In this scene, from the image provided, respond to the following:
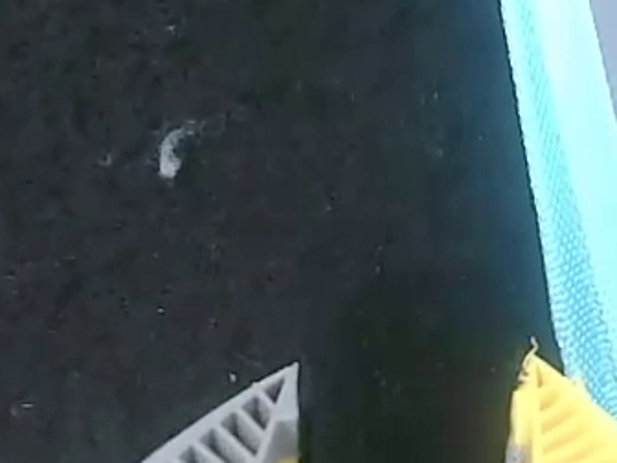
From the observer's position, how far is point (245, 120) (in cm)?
16.6

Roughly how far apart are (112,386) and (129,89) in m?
0.057

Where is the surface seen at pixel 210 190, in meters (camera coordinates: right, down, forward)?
(-0.019, -0.008, 0.163)

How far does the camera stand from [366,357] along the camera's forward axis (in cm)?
15.5

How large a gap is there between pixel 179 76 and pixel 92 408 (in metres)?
0.065

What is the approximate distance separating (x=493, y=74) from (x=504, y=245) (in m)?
0.035

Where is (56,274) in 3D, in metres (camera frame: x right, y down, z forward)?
(-0.047, 0.008, 0.161)

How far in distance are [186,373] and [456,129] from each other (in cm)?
7.0

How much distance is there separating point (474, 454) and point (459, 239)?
1.60 inches

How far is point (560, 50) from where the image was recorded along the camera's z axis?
14.6cm

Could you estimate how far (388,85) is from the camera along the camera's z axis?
16.6cm

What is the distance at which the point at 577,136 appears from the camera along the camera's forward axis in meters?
0.144

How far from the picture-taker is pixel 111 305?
15.9 cm

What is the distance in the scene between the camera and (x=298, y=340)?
0.157m

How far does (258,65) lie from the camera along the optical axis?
16.8cm

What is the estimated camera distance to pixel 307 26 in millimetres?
169

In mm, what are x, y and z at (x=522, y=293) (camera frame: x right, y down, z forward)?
(41, 12, 156)

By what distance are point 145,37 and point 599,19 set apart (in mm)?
89
